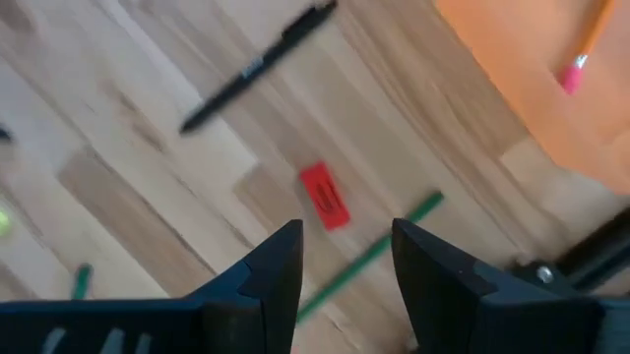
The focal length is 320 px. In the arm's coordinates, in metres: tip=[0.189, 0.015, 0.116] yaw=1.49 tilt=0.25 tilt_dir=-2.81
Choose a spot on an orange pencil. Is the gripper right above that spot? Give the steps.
Orange pencil: pixel (581, 44)
Going straight down, the gripper lands at: (353, 180)
Error right in the picture ≈ 0.155 m
Error up in the picture ≈ 0.096 m
Picture right, in the arm's axes = (cos(yaw), sin(yaw)) = (cos(1.49), sin(1.49)) = (0.081, 0.997)
Picture up, in the arm's axes = (-sin(yaw), cos(yaw)) = (-0.997, 0.081)
Move = error right × picture right + error up × picture up = 0.155 × (0.081, 0.997) + 0.096 × (-0.997, 0.081) = (-0.083, 0.162) m
Goal = tip + move = (0.189, 0.015) + (-0.083, 0.162) = (0.106, 0.177) m
Length of the move = √((-0.083)² + 0.162²) = 0.182 m
Lined up (within 0.02 m)? 0.182 ≥ 0.02, so no
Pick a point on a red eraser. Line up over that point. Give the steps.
Red eraser: pixel (325, 195)
Going straight down, the gripper lands at: (353, 180)
Error right in the picture ≈ -0.021 m
Error up in the picture ≈ -0.011 m
Picture right, in the arm's axes = (cos(yaw), sin(yaw)) = (cos(1.49), sin(1.49)) = (0.081, 0.997)
Picture up, in the arm's axes = (-sin(yaw), cos(yaw)) = (-0.997, 0.081)
Move = error right × picture right + error up × picture up = -0.021 × (0.081, 0.997) + (-0.011) × (-0.997, 0.081) = (0.009, -0.022) m
Goal = tip + move = (0.189, 0.015) + (0.009, -0.022) = (0.198, -0.007) m
Length of the move = √(0.009² + (-0.022)²) = 0.024 m
Lined up before moving (within 0.02 m)? 0.024 ≥ 0.02, so no
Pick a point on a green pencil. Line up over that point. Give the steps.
Green pencil: pixel (369, 258)
Going straight down, the gripper lands at: (353, 180)
Error right in the picture ≈ 0.013 m
Error up in the picture ≈ -0.060 m
Picture right, in the arm's axes = (cos(yaw), sin(yaw)) = (cos(1.49), sin(1.49)) = (0.081, 0.997)
Picture up, in the arm's axes = (-sin(yaw), cos(yaw)) = (-0.997, 0.081)
Move = error right × picture right + error up × picture up = 0.013 × (0.081, 0.997) + (-0.060) × (-0.997, 0.081) = (0.061, 0.008) m
Goal = tip + move = (0.189, 0.015) + (0.061, 0.008) = (0.250, 0.023) m
Length of the move = √(0.061² + 0.008²) = 0.062 m
Lined up before moving (within 0.02 m)? 0.062 ≥ 0.02, so no
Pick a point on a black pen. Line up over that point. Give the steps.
Black pen: pixel (258, 67)
Going straight down, the gripper lands at: (353, 180)
Error right in the picture ≈ -0.069 m
Error up in the picture ≈ 0.082 m
Picture right, in the arm's axes = (cos(yaw), sin(yaw)) = (cos(1.49), sin(1.49)) = (0.081, 0.997)
Picture up, in the arm's axes = (-sin(yaw), cos(yaw)) = (-0.997, 0.081)
Move = error right × picture right + error up × picture up = -0.069 × (0.081, 0.997) + 0.082 × (-0.997, 0.081) = (-0.087, -0.062) m
Goal = tip + move = (0.189, 0.015) + (-0.087, -0.062) = (0.102, -0.047) m
Length of the move = √((-0.087)² + (-0.062)²) = 0.107 m
Lined up before moving (within 0.02 m)? 0.107 ≥ 0.02, so no
